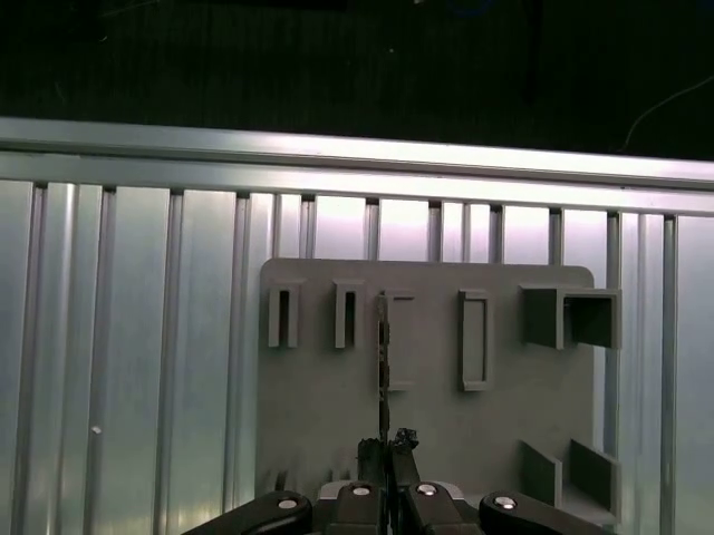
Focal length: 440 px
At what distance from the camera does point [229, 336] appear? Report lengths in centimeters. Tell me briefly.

Maybe 26.4 cm.

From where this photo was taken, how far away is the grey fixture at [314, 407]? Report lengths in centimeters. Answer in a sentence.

The grey fixture at [314, 407] sits about 26.2 cm away.

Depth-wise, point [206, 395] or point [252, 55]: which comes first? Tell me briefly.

Looks like point [206, 395].

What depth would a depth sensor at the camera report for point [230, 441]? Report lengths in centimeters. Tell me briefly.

26.4 cm or so.

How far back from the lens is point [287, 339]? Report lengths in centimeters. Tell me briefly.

Around 24.8 cm.

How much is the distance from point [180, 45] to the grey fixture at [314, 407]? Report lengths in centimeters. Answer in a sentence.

It's about 111.4 cm.

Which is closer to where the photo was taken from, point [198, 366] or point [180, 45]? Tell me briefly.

Point [198, 366], I think.

